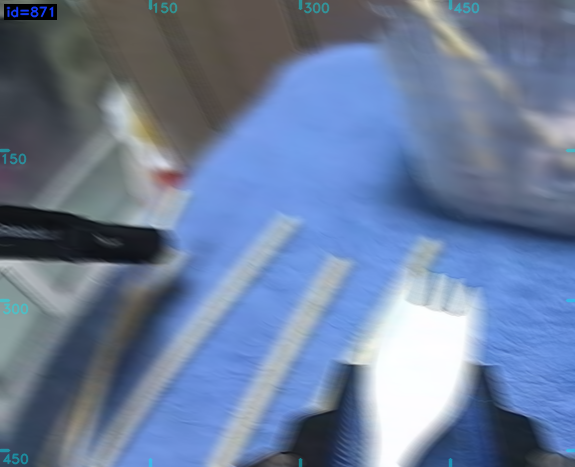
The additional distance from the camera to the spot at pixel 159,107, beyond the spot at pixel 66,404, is 0.591 m.
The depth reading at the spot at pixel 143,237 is 0.199 m.
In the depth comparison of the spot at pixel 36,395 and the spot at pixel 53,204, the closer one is the spot at pixel 36,395.
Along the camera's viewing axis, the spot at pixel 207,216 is 0.289 m out.
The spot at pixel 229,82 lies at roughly 0.613 m from the camera.
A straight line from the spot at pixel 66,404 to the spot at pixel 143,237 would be 0.123 m long.
